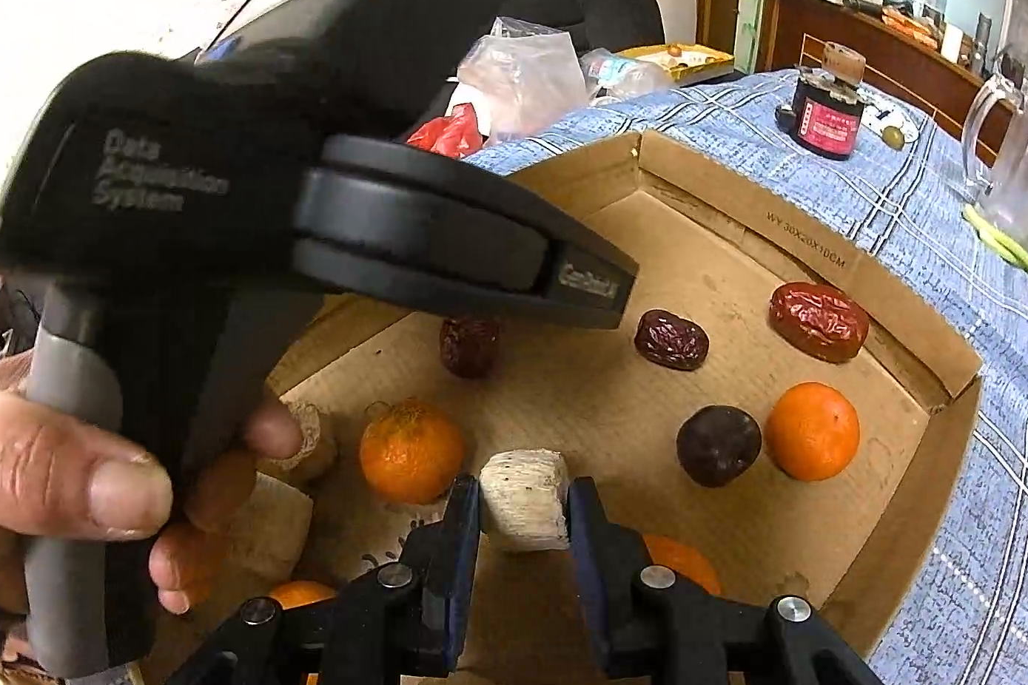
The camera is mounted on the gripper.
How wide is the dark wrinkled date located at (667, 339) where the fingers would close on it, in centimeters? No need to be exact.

2 centimeters

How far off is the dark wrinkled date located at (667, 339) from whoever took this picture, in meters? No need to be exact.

0.16 meters

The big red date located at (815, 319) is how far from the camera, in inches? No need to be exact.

6 inches

